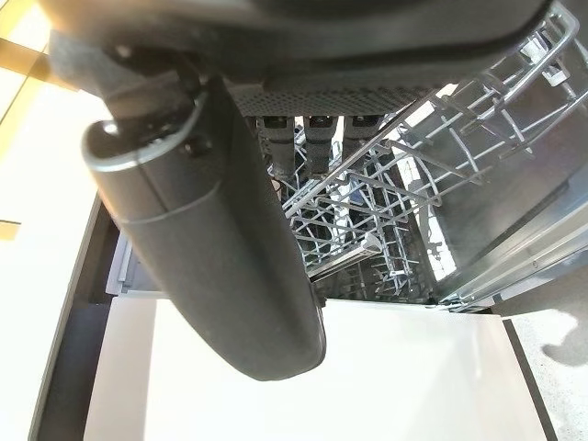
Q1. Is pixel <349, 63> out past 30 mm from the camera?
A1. Yes

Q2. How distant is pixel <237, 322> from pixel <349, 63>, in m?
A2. Somewhere around 0.057 m.

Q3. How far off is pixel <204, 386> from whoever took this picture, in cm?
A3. About 25.1 cm.

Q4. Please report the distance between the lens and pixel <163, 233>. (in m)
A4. Approximately 0.050 m.

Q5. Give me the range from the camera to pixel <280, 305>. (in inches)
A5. Looks like 2.6 in.

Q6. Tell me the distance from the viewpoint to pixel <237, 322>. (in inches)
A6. 2.5 in from the camera.

